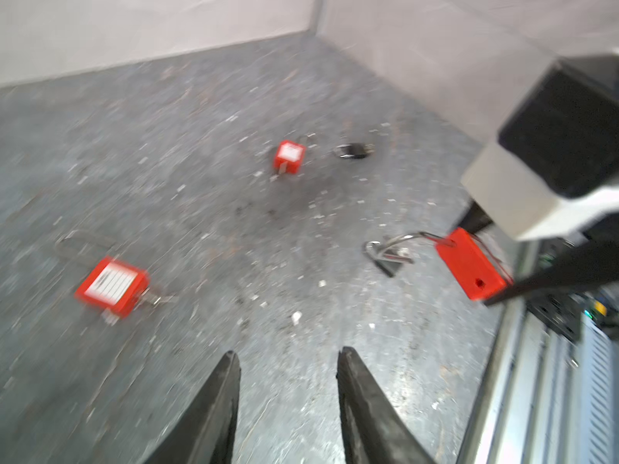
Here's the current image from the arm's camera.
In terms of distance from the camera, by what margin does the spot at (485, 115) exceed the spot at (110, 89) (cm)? 27.7cm.
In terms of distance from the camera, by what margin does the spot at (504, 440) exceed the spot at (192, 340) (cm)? 4.3cm.
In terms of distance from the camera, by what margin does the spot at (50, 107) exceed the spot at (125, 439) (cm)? 13.8cm.
